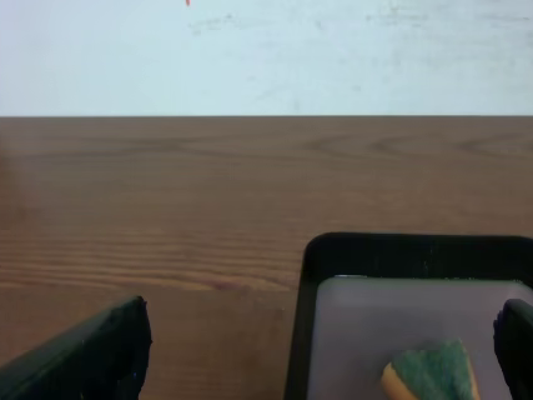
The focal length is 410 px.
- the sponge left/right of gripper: right
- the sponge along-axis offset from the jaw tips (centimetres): 8.0
